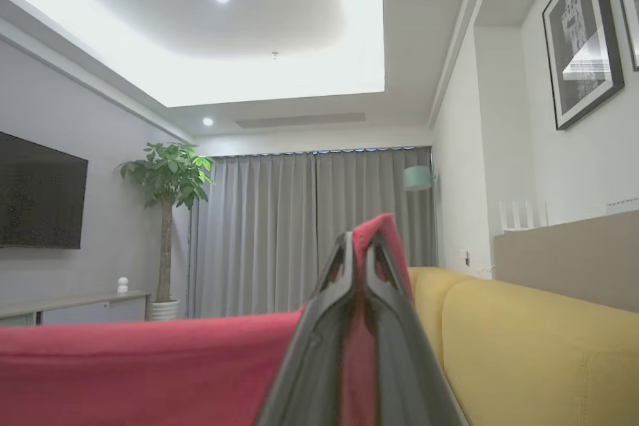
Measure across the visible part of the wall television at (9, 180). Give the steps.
Real size ≈ 69.8 cm
Edge pixels: (6, 247), (12, 135)
Apparent size = √((12 − 6)² + (247 − 135)²) = 112 px
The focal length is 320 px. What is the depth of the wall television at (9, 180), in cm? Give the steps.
Depth = focal length × real size / apparent size = 320 × 69.8 / 112 = 199.4 cm
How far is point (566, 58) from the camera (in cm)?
135.2
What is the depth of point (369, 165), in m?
3.81
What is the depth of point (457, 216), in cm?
251.1
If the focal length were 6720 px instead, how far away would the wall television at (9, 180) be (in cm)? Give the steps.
Depth = focal length × real size / apparent size = 6720 × 69.8 / 112 = 4188.0 cm
